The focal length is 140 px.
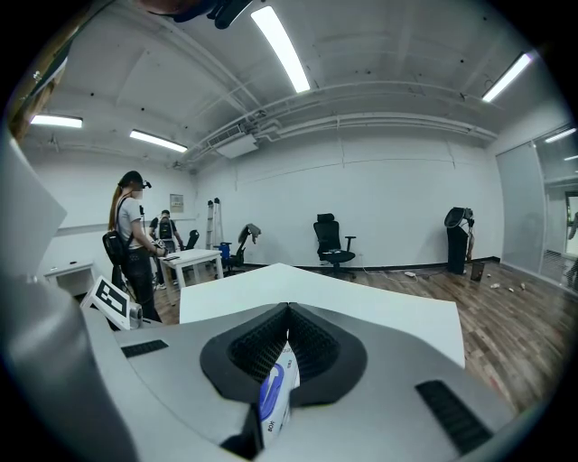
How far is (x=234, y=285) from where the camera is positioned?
59.7 centimetres

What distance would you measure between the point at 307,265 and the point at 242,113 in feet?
10.643

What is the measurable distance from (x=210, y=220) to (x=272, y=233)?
5.795 ft

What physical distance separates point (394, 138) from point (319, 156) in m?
1.524

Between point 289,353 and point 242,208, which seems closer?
point 289,353

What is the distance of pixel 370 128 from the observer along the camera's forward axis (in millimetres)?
1995

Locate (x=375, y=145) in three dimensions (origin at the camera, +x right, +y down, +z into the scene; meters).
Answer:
(1.582, -1.671, 2.025)

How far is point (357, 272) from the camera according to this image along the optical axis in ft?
7.748

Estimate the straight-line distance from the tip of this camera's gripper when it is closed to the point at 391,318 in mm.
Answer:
390

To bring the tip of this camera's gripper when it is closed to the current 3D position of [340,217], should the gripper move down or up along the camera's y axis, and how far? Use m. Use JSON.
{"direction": "up", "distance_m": 0.368}

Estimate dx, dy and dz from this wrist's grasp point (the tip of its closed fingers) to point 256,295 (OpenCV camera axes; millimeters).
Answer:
(-126, 187, 397)

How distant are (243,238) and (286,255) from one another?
96.4cm

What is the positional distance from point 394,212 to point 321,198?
137.3cm

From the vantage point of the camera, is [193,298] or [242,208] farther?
[242,208]

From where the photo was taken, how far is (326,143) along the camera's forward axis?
232.6 cm

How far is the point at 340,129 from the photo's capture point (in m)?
2.197

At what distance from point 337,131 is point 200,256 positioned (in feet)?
10.183

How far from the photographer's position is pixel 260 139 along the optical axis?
2452mm

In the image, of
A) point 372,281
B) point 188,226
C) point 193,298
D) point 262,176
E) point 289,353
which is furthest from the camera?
point 188,226

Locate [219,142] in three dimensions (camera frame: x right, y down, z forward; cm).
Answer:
(-141.4, -184.0, 219.6)

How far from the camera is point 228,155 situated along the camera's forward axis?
266.0 centimetres

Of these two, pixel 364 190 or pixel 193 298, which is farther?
pixel 364 190

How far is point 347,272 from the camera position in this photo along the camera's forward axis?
7.689 feet

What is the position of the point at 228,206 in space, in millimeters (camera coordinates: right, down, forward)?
(-1547, -723, 3201)

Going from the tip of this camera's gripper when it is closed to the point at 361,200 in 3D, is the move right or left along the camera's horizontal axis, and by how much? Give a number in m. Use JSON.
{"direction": "right", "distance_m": 1.293}

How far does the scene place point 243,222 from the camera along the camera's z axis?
122.05 inches

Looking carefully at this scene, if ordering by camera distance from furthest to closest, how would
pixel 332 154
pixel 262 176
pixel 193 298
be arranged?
pixel 262 176 → pixel 332 154 → pixel 193 298
